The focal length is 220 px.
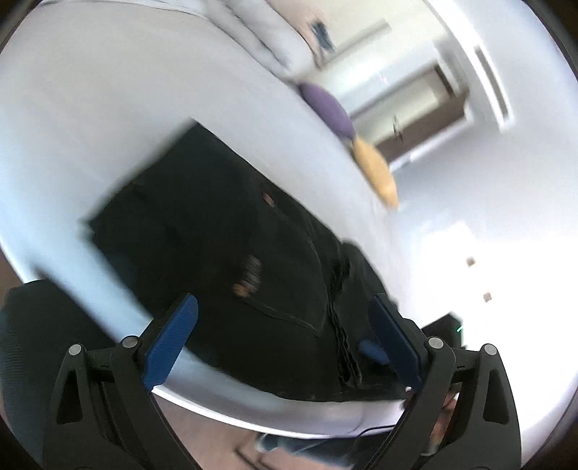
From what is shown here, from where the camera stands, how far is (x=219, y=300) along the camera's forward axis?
19.7 cm

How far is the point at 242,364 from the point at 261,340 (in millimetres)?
33

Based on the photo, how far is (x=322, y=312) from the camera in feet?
0.969

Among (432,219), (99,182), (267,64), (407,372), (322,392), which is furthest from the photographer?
(432,219)

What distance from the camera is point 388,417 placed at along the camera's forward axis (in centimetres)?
23.8

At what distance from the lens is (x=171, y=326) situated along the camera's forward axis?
0.267 feet

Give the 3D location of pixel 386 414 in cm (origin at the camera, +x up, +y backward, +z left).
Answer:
(-26.9, -24.2, -15.7)

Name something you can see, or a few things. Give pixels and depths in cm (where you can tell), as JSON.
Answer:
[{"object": "white bed", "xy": [108, 108]}, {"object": "purple pillow", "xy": [328, 108], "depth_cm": 102.3}, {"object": "dark pants", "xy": [224, 260]}, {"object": "yellow pillow", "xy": [375, 173]}]

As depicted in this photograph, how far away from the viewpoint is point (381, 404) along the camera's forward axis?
0.257m

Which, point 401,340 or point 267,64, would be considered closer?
point 401,340

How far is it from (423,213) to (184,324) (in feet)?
8.595

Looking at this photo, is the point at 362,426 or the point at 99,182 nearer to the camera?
the point at 99,182

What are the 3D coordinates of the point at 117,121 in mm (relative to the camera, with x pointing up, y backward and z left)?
(152, -199, 214)

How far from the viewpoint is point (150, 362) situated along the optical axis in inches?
2.37

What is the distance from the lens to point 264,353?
205 mm

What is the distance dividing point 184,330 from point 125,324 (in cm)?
9.0

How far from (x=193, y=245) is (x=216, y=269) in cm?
3.1

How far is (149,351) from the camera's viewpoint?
0.062m
